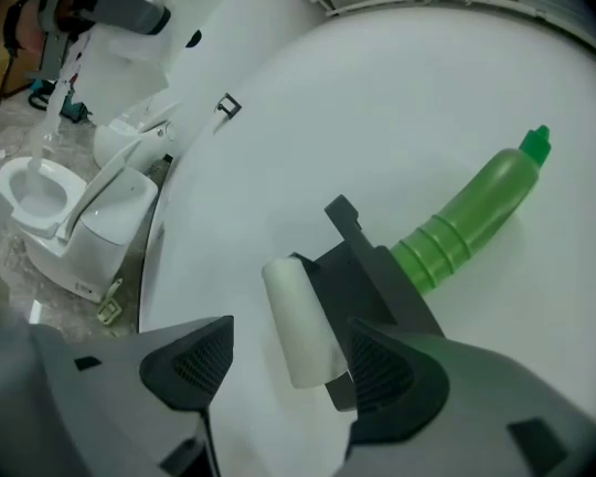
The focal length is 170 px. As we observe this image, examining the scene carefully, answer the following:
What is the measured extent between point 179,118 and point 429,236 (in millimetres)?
2008

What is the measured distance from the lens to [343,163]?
262mm

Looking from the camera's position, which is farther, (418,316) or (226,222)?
(226,222)

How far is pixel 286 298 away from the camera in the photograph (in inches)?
4.87

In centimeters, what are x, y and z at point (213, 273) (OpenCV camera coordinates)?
(-19.0, 8.0, 34.5)

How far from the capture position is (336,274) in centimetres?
20.8

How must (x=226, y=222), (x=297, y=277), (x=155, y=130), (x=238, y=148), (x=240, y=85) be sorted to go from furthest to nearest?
1. (x=240, y=85)
2. (x=155, y=130)
3. (x=238, y=148)
4. (x=226, y=222)
5. (x=297, y=277)

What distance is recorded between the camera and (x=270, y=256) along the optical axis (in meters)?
0.274

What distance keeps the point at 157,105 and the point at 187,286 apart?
201.7cm

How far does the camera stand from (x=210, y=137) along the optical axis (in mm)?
870

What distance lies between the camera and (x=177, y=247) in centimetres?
52.0

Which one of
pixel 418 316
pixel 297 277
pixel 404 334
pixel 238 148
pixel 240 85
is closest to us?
pixel 404 334

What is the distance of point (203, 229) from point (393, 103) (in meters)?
0.556

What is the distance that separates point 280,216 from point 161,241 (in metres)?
0.741

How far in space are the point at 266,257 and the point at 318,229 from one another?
0.101 m

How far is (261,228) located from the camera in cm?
31.2

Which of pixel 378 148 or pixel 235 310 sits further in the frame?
pixel 235 310

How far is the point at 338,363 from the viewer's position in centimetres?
9.2

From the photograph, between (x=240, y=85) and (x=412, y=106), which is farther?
(x=240, y=85)

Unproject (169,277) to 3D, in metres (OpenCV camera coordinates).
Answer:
(-0.448, 0.141, 0.482)

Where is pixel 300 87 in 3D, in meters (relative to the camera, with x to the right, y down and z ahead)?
(0.019, -0.535, 0.471)

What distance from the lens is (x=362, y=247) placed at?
0.109 m

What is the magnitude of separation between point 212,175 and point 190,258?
1.093ft
